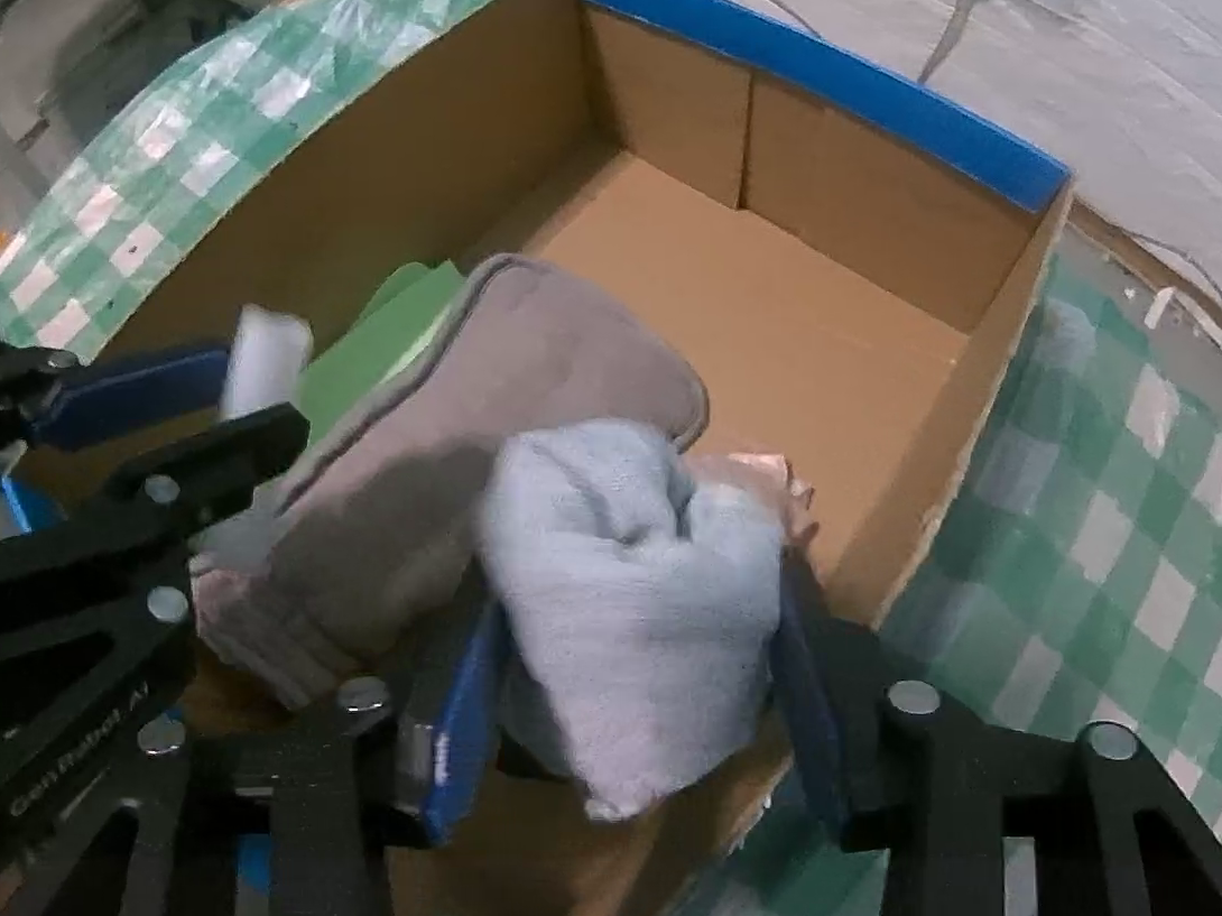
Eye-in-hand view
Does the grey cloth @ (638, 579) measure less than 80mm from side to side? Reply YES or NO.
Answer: YES
